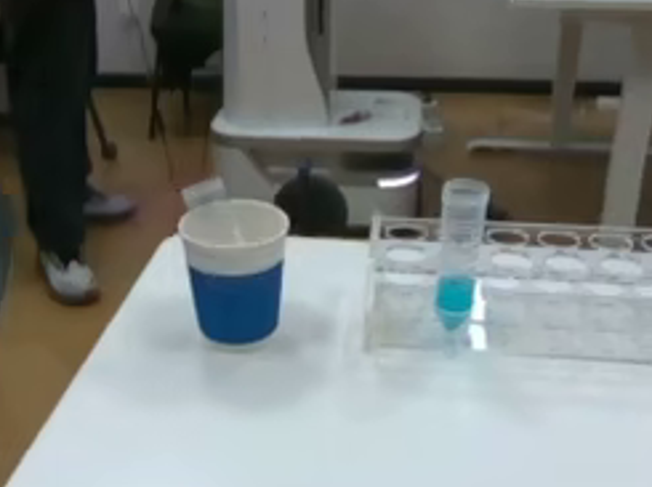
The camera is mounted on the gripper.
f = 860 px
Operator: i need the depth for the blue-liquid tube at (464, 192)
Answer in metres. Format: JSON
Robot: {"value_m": 0.573}
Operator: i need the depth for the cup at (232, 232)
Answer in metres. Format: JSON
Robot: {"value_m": 0.627}
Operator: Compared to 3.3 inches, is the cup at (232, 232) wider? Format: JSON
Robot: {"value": false}
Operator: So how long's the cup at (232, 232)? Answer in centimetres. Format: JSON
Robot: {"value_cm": 10.5}
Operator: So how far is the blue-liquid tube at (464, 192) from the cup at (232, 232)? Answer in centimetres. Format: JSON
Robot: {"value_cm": 16.8}
